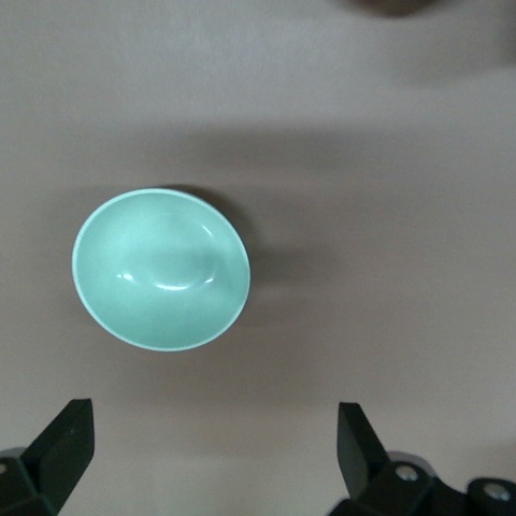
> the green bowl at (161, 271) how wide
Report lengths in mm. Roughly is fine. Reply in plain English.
Looks like 136 mm.
